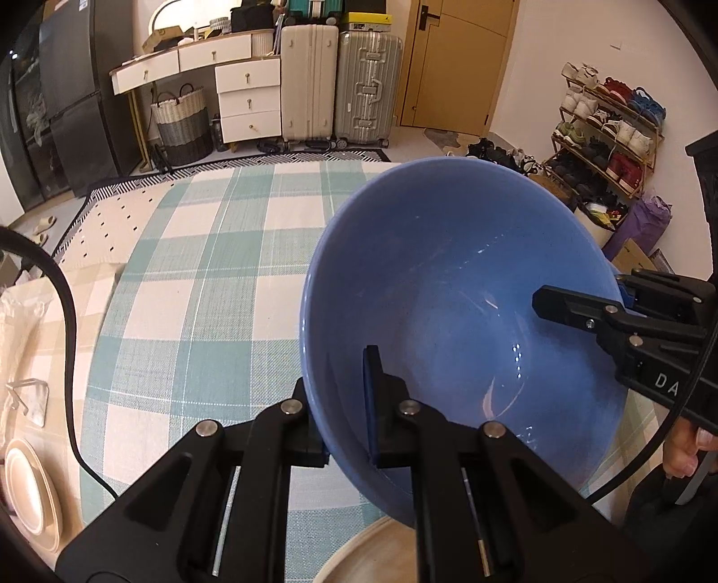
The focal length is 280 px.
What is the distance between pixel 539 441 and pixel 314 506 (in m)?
0.165

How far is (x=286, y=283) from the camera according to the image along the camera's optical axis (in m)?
0.287

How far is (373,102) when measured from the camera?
4.873 feet

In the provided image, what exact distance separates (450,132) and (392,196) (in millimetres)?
2759

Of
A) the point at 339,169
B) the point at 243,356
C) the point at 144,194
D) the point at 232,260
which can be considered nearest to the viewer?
the point at 243,356

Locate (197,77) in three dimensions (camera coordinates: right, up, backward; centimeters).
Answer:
(-103.9, 137.9, -125.8)

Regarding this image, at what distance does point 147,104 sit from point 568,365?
2.468 metres

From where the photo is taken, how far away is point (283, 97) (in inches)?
53.91

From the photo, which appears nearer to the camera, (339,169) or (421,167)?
(421,167)

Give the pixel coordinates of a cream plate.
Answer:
(27, 489)

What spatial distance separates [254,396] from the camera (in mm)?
205

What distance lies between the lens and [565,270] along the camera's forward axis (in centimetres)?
13.3

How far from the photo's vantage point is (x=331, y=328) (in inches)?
4.09

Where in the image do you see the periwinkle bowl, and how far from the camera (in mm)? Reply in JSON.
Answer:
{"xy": [458, 314], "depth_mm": 161}

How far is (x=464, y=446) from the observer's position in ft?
0.202

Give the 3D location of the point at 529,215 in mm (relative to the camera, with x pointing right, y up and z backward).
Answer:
(112, 39, -139)

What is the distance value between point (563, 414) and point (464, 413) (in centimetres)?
7.0

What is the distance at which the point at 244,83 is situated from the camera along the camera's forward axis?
123.9 centimetres

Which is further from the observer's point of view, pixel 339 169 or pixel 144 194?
pixel 144 194

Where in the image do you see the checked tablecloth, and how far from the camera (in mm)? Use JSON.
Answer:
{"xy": [202, 292], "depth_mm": 269}
